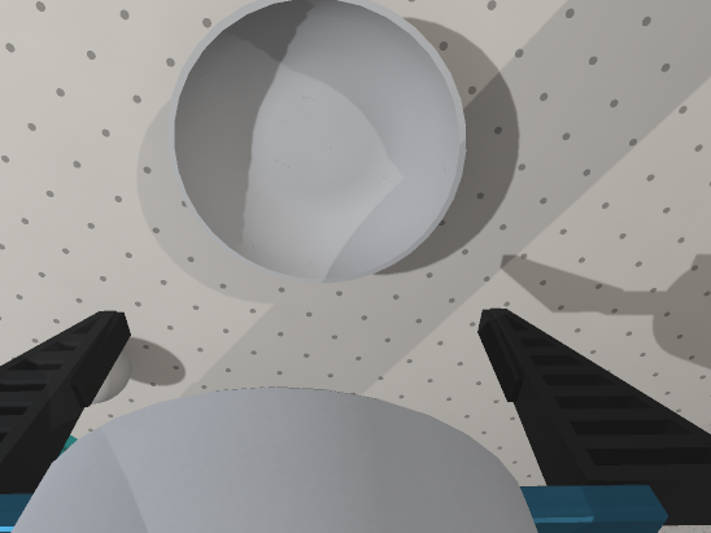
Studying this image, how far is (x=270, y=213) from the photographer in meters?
0.24

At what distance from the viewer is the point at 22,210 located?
24.3cm

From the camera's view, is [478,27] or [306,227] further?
[306,227]

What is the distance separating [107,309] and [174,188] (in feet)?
0.33

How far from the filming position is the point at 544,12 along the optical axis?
0.20 meters

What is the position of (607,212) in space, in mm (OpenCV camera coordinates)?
(144, -31, 260)

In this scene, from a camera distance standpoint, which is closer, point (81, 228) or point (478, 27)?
point (478, 27)

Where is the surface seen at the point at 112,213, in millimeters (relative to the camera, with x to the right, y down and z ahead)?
(-136, -30, 246)

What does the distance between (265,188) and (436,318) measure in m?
0.14

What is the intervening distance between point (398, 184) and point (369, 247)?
37 mm

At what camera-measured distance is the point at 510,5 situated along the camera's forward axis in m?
0.20

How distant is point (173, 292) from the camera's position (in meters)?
0.28

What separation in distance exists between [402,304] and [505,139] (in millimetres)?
115

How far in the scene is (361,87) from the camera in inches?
8.42

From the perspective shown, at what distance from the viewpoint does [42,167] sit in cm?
23.1

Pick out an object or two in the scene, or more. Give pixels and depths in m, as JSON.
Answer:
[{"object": "bowl", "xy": [317, 136], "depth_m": 0.225}]

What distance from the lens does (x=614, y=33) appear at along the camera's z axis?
0.21m
